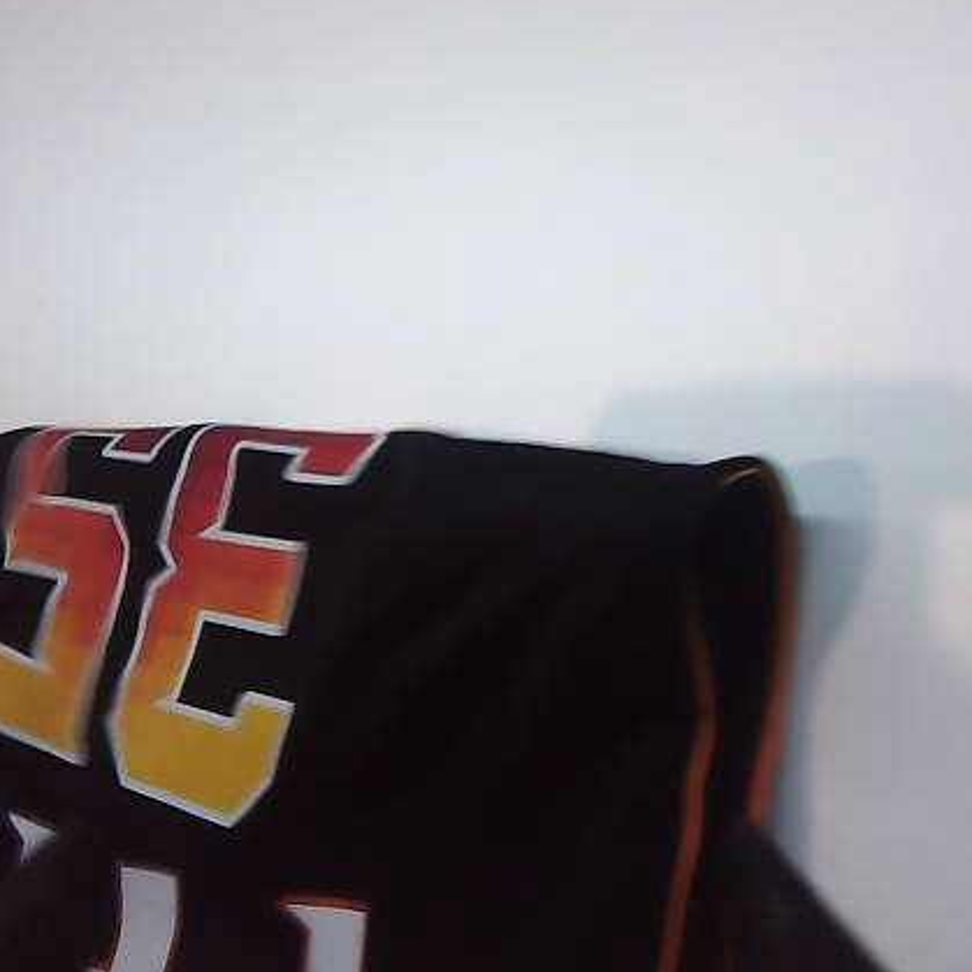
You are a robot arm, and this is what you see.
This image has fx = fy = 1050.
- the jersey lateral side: left
